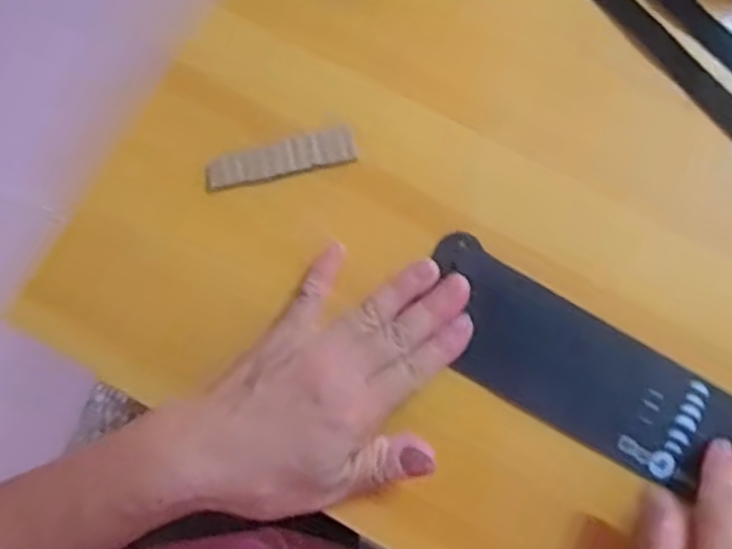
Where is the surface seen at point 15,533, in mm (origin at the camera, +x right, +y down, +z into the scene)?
(-148, 107, 350)

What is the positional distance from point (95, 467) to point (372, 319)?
0.468 ft

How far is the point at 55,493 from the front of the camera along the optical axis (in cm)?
35.5

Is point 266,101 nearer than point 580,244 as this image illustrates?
Yes

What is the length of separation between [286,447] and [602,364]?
0.559ft

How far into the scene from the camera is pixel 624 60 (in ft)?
1.480

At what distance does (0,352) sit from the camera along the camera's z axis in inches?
63.13

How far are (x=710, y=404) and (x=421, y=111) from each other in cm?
24.7

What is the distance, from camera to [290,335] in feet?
1.291

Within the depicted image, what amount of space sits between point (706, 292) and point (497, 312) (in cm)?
19.0

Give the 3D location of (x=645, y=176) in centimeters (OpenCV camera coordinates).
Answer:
(19.8, -6.9, 48.6)

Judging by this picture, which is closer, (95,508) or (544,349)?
(95,508)

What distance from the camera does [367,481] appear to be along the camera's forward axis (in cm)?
36.7

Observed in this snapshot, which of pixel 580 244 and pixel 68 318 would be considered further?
pixel 580 244

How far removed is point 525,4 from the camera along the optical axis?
438 mm

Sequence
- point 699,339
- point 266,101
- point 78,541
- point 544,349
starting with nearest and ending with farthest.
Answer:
point 78,541 < point 544,349 < point 266,101 < point 699,339

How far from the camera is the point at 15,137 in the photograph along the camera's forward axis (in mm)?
1607

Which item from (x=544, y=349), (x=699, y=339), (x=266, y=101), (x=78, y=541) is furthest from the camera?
(x=699, y=339)

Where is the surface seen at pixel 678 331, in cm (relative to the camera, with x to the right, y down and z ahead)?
(22.6, 4.0, 51.3)

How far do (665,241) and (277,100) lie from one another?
28.7cm

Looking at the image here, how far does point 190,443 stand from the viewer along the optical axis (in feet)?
1.176

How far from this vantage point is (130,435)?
365 millimetres

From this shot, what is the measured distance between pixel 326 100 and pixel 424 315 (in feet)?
0.531
